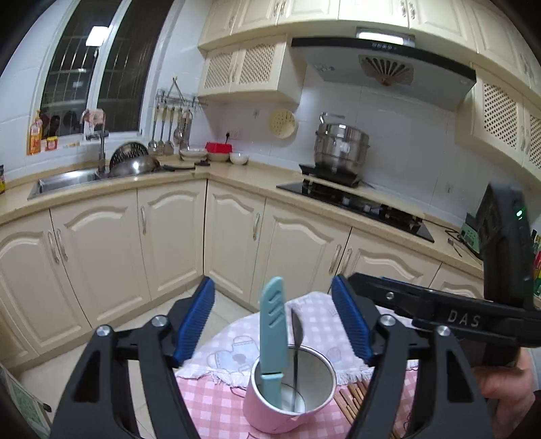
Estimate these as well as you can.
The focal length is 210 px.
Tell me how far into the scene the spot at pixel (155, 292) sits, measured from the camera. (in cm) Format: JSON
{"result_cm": 103.9}
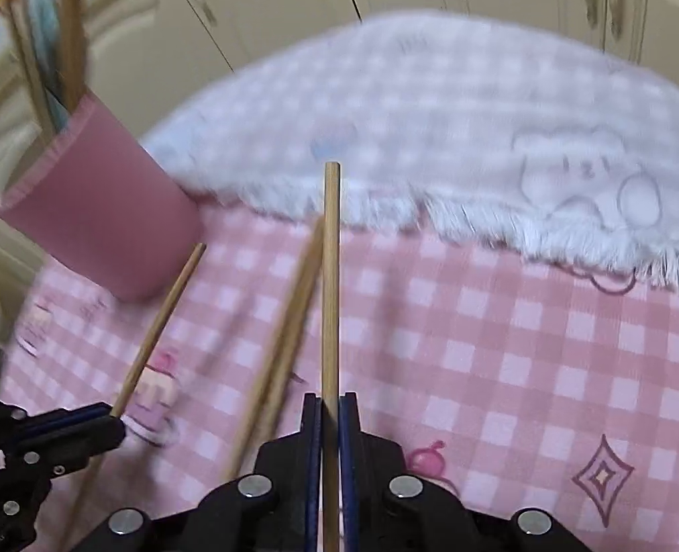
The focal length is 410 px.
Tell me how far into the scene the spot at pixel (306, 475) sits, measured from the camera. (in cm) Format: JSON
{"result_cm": 8.0}
